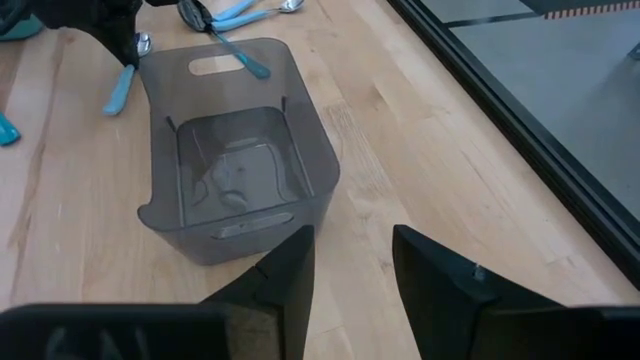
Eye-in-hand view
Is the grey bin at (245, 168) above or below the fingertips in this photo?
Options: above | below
above
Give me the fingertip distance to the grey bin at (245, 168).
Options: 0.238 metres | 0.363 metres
0.238 metres
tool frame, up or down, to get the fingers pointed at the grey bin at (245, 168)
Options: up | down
down
